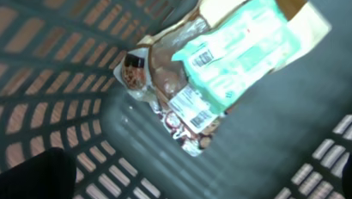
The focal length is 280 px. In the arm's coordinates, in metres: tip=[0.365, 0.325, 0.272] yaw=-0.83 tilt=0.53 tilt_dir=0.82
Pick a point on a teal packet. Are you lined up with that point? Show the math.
Teal packet: at (243, 56)
Going straight down, the gripper lands at: (213, 109)
Error right in the image ≈ 0.031 m
Error up in the image ≈ 0.056 m
Image right, in the arm's axes = (cos(yaw), sin(yaw)) = (cos(-0.83), sin(-0.83)) = (0.675, -0.738)
Image up, in the arm's axes = (-sin(yaw), cos(yaw)) = (0.738, 0.675)
Move = error right * image right + error up * image up = 0.031 * (0.675, -0.738) + 0.056 * (0.738, 0.675) = (0.062, 0.015) m
Goal = tip + move = (0.365, 0.325) + (0.062, 0.015) = (0.427, 0.340) m
Distance to move = sqrt(0.062^2 + 0.015^2) = 0.064 m
Lined up (within 0.02 m)? 0.064 >= 0.02, so no
